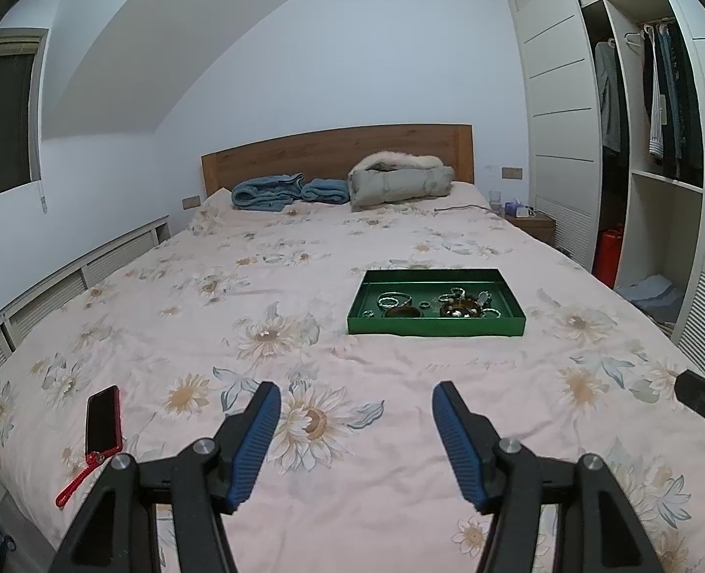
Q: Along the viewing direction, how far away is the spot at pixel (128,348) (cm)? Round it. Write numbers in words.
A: fifty-one centimetres
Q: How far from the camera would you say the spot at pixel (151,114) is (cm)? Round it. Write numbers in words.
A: one hundred sixty-three centimetres
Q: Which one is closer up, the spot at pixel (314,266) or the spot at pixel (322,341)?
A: the spot at pixel (322,341)
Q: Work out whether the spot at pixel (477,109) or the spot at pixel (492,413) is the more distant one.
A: the spot at pixel (477,109)
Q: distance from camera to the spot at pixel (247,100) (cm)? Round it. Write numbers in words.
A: one hundred seventy-five centimetres
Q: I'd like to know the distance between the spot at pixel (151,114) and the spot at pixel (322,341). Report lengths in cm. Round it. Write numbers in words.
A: two hundred thirty-one centimetres
